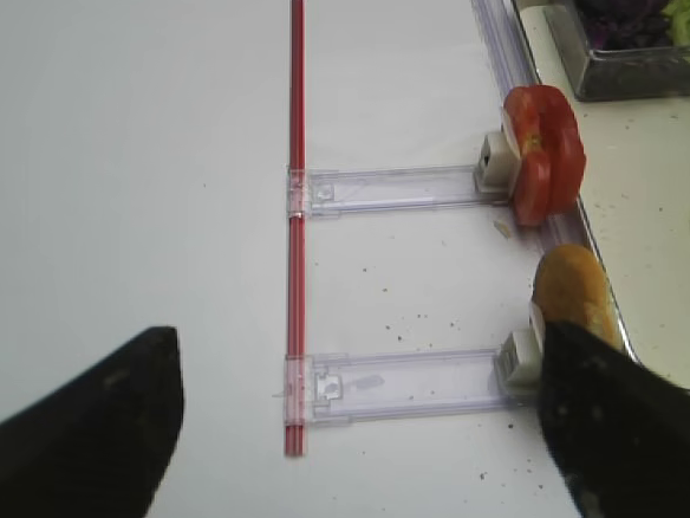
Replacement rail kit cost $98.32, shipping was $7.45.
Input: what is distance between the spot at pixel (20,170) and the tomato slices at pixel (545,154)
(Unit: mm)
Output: approx 358 mm
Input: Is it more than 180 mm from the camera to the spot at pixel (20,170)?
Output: Yes.
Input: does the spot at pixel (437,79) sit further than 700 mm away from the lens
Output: No.
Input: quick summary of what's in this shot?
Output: A white surface with a long red strip and clear plastic tracks, with food items along the right side and dark blurry gripper fingers at the bottom corners.
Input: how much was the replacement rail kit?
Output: $98.32
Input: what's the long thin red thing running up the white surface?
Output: It's a red strip or rod held by clear plastic clips.
